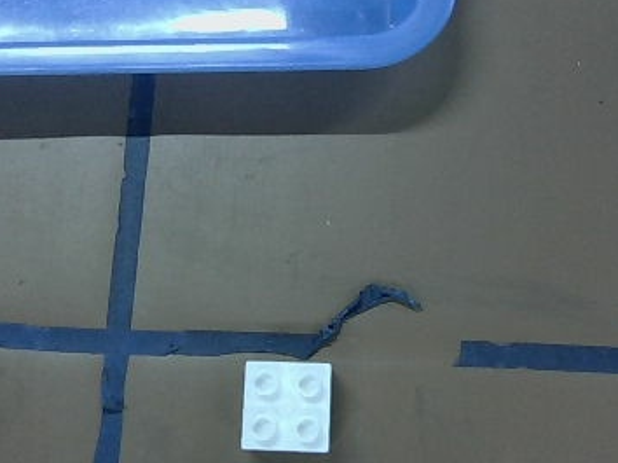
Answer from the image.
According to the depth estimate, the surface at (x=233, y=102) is 344 millimeters from the camera.
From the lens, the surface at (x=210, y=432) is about 312 millimeters away.
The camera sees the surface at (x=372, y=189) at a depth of 330 millimeters.
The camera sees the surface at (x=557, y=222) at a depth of 323 millimeters.
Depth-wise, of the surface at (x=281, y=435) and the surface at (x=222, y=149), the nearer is the surface at (x=281, y=435).
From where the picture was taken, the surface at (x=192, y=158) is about 339 millimeters away.
